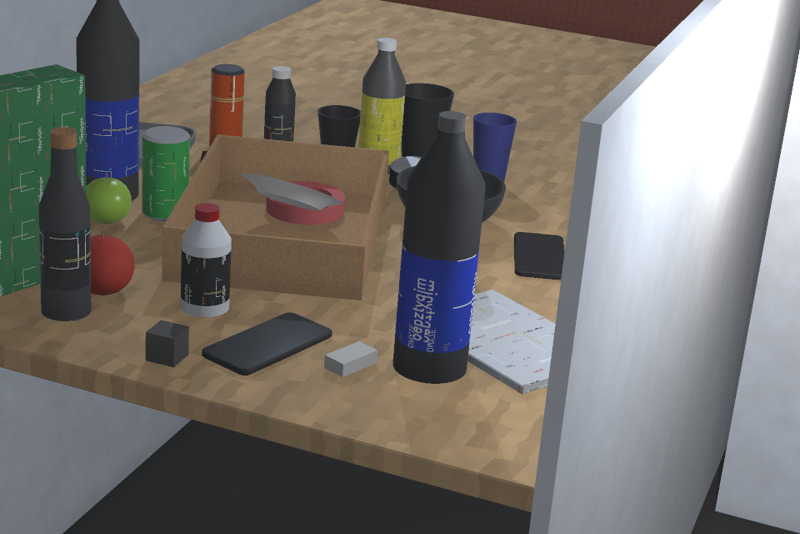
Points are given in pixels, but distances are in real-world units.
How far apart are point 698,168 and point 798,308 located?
0.914 m

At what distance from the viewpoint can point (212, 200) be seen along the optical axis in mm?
2217

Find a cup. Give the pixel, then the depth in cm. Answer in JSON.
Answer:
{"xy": [493, 142], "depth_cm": 231.0}

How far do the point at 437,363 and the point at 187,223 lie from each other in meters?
0.496

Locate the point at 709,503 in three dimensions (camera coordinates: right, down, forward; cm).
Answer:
(63.1, 48.1, 307.1)

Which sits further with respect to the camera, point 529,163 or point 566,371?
point 529,163

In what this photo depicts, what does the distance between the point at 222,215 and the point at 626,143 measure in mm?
821

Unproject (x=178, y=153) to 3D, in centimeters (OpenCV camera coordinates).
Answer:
(-30.9, -15.7, 210.2)

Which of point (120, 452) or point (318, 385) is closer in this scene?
point (318, 385)

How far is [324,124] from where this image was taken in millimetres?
2396

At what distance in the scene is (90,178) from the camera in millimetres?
2169

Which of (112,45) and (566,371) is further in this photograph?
(112,45)

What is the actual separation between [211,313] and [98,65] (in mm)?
452

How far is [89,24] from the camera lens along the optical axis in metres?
2.098

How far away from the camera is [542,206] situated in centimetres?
230.4

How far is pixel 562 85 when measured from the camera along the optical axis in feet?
9.576

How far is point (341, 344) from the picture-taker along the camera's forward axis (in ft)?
5.979

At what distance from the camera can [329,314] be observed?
189.7cm
